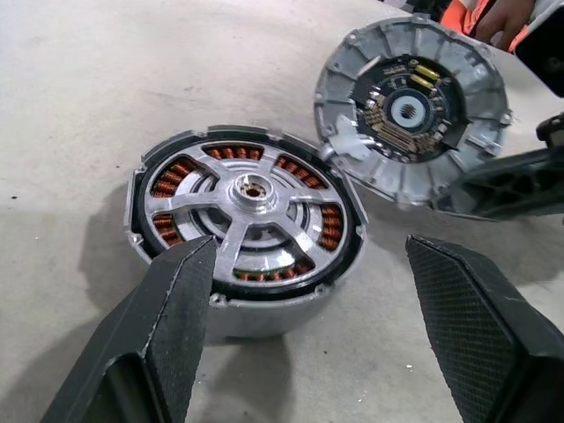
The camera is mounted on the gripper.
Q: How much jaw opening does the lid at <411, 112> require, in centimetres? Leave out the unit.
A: 8.3
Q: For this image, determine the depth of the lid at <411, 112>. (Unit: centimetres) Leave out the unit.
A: 15.2
